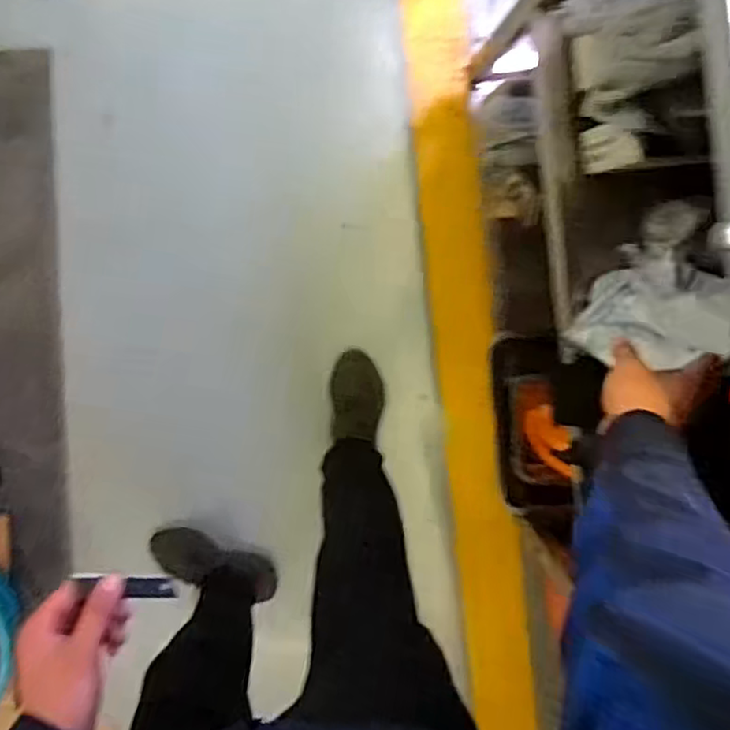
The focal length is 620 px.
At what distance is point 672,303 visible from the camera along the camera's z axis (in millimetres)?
784

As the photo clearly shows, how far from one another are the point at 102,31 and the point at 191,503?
3.665ft

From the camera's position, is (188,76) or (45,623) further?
(188,76)

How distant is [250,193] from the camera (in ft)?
4.409

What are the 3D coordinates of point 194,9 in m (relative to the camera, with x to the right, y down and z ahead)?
(-0.389, -0.817, 1.273)

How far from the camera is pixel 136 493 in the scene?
4.731ft

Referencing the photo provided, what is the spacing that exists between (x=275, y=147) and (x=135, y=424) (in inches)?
28.29

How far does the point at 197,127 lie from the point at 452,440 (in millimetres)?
898

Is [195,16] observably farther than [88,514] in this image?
No

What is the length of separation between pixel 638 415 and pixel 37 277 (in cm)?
129.5

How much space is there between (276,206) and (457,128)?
1.371 ft

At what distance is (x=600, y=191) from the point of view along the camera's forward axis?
905mm

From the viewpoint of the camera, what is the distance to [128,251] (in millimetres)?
1329

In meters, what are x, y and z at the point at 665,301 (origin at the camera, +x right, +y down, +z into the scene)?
(0.333, -0.083, 0.785)

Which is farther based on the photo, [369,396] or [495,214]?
[369,396]

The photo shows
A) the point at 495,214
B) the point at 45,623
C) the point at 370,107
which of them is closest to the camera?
the point at 45,623

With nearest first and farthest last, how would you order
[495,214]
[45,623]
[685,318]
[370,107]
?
[45,623] < [685,318] < [495,214] < [370,107]

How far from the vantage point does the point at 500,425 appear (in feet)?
4.223

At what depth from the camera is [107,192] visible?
50.56 inches

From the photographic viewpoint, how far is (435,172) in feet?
4.258

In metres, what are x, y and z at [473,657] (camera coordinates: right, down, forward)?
(0.205, 0.598, 1.510)

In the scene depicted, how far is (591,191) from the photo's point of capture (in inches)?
35.81

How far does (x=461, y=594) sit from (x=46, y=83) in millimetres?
1557
